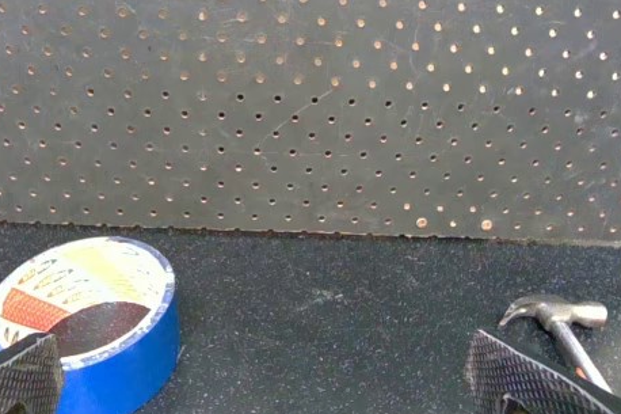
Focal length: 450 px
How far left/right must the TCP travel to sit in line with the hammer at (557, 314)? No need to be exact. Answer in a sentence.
It's 7 inches to the right.
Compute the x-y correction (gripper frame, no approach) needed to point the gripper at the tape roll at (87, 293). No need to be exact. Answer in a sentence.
Move the gripper 4 inches to the left and 4 inches down.
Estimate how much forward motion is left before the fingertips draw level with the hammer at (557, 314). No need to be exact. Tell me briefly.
About 5 inches, forward only.
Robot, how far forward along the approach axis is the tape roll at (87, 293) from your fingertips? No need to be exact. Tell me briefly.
Roughly 5 inches ahead of the tips.
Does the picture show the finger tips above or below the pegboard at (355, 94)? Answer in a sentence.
In the picture, the finger tips are below the pegboard at (355, 94).
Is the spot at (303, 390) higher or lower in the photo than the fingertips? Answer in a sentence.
In the photo, the spot at (303, 390) appears lower than the fingertips.
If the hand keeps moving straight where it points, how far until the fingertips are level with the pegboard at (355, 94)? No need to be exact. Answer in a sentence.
That'd be 9 inches.
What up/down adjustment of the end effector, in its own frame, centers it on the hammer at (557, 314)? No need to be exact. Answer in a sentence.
The up/down offset of the hammer at (557, 314) from the tool axis, in the gripper's own frame, is 4 inches down.
